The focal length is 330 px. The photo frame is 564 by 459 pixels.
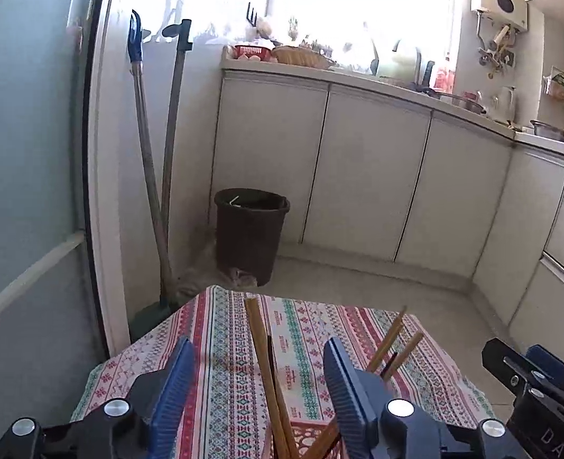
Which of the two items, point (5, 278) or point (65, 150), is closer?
point (5, 278)

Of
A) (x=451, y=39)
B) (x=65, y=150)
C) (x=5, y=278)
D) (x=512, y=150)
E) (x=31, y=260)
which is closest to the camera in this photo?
(x=5, y=278)

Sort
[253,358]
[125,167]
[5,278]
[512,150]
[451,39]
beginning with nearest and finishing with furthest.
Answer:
1. [5,278]
2. [253,358]
3. [125,167]
4. [512,150]
5. [451,39]

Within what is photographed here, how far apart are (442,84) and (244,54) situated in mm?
1101

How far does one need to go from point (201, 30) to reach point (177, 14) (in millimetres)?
187

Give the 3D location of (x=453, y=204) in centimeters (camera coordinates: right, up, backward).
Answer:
(70.0, 11.9, -120.3)

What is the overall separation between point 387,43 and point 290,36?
524 mm

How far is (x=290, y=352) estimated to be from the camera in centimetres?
48.0

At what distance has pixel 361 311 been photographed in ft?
2.037

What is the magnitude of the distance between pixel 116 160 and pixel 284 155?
874 millimetres

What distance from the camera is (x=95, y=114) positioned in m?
0.326

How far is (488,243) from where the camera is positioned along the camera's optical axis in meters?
1.209

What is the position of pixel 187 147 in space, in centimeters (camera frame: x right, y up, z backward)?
(-28.8, 25.9, -96.7)

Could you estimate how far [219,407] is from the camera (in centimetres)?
36.7

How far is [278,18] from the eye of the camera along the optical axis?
159.7 cm

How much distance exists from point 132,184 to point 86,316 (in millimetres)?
339

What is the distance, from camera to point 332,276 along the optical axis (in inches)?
51.05

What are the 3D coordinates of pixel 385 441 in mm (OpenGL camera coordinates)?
(26, -50, -64)

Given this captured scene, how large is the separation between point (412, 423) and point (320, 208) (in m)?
1.228

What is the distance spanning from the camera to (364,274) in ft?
4.469

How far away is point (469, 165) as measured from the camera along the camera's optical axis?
114.2cm

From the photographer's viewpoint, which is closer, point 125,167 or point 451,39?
point 125,167

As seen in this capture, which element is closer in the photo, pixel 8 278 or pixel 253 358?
pixel 8 278
